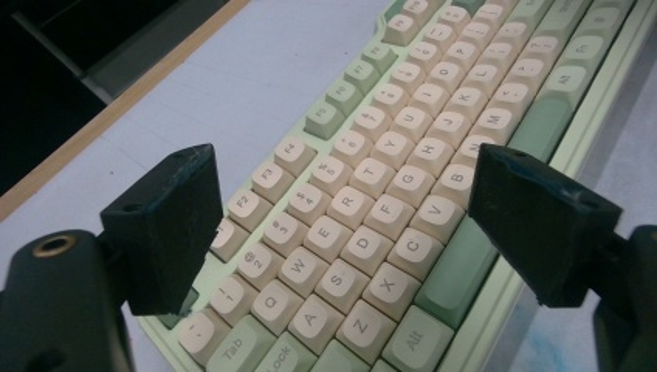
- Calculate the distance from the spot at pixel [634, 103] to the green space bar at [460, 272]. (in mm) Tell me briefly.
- Looks like 140 mm.
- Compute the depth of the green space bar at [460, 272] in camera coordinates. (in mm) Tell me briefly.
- Roughly 128 mm from the viewpoint.
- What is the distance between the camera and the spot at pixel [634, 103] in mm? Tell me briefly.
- Somewhere near 174 mm.
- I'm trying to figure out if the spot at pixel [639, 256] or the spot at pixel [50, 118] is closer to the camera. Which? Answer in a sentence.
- The closer one is the spot at pixel [639, 256].
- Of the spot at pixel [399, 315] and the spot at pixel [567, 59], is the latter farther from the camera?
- Yep
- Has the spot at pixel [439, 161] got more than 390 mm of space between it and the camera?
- Nope
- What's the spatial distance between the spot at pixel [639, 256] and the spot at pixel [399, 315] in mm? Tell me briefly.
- Approximately 82 mm.
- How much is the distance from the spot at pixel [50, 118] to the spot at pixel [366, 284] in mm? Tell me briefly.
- Just about 1709 mm.
